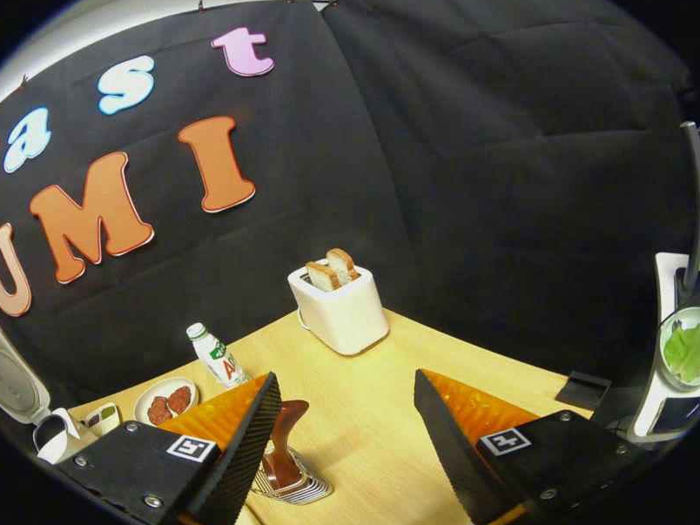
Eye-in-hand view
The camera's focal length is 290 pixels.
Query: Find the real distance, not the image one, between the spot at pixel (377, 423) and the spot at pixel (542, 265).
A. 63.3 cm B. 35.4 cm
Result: A
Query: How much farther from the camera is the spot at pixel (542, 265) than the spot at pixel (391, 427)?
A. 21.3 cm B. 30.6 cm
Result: B
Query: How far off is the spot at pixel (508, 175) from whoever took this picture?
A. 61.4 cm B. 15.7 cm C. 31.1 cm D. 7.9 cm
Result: A
